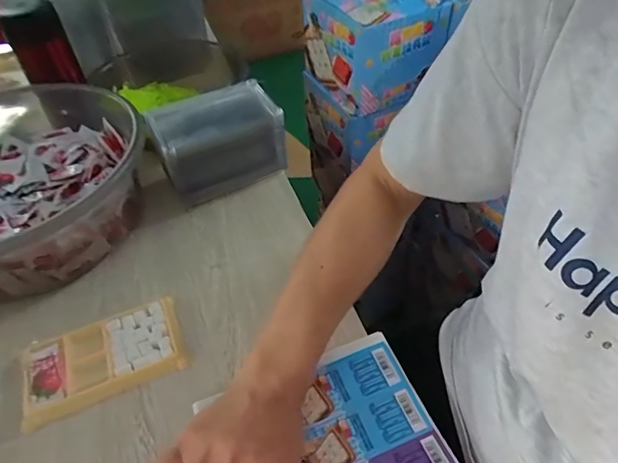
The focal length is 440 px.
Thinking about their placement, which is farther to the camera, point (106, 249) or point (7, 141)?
point (7, 141)

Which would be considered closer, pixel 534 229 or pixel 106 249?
pixel 534 229

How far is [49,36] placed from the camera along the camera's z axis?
0.624 metres

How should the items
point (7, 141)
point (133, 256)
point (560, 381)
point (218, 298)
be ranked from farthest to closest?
point (7, 141), point (133, 256), point (218, 298), point (560, 381)

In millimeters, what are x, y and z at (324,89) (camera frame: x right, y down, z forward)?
(26, -236, 727)

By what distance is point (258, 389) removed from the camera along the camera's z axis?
1.046ft

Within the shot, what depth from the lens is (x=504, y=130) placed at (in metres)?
0.278

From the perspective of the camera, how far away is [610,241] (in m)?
0.200

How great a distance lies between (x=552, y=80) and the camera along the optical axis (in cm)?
22.1

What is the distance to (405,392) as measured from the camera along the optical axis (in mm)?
362

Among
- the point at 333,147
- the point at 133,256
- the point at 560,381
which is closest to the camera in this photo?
the point at 560,381

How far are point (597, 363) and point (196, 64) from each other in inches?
30.26

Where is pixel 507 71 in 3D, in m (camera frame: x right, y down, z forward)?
(0.112, -0.090, 0.248)

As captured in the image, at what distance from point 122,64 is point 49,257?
392 mm

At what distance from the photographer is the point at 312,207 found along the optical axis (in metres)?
1.087

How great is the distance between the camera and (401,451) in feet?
1.091

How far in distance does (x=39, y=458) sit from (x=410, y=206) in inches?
14.67

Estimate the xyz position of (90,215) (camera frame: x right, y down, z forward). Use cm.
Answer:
(-21.0, -1.6, 42.3)

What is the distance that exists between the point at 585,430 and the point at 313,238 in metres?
0.228

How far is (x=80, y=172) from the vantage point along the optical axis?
512 millimetres

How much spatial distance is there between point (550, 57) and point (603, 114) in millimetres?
42

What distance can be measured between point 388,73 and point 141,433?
534 mm
